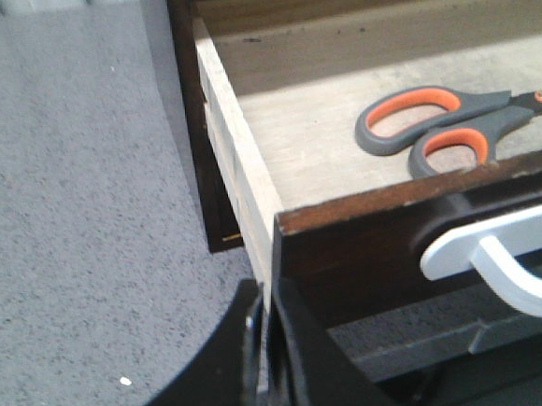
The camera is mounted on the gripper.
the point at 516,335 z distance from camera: 0.338 metres
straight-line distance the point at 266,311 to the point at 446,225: 0.090 metres
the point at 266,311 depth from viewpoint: 0.102 metres
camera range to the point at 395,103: 0.293 metres
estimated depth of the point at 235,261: 0.365 metres
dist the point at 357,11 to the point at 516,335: 0.273 metres
